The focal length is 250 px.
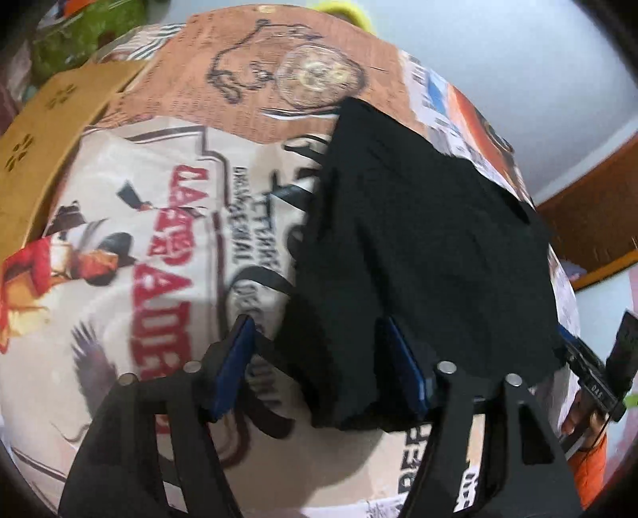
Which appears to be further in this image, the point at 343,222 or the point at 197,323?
the point at 343,222

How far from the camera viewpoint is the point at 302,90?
0.270 m

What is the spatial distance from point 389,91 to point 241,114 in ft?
0.712

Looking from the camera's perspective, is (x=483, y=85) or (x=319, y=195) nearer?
(x=319, y=195)

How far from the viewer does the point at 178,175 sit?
192 mm

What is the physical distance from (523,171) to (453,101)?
5.413 ft

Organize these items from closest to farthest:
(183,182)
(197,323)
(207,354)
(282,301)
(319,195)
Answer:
(207,354)
(197,323)
(282,301)
(319,195)
(183,182)

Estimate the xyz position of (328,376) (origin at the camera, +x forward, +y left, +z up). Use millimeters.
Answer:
(107, -4, -57)

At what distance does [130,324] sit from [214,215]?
0.314 ft

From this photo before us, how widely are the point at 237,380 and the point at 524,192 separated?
1.981ft

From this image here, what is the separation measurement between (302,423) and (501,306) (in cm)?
16.0

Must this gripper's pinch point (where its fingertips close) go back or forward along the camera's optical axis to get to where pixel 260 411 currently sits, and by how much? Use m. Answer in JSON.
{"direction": "back", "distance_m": 0.031}

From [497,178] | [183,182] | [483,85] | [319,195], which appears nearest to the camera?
[319,195]

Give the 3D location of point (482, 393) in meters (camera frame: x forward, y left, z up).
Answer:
(0.058, -0.053, -0.045)

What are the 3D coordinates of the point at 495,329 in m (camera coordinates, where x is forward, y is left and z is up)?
(0.138, -0.126, -0.052)

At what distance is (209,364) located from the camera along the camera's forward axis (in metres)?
0.074

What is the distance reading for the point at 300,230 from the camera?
17.4 centimetres

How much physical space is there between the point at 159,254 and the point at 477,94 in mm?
1564

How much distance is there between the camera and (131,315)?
0.337 feet

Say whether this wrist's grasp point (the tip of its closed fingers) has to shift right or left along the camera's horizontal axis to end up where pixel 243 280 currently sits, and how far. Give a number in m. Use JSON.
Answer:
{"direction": "left", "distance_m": 0.047}

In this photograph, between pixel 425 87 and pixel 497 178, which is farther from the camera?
pixel 425 87

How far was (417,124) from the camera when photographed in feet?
0.922

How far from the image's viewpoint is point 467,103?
0.389 meters

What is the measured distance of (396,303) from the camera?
13.2cm

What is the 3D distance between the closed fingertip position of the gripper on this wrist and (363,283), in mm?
32

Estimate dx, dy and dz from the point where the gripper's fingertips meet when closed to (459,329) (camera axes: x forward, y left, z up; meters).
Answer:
(0.004, -0.090, -0.012)

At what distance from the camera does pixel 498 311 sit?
14.4cm
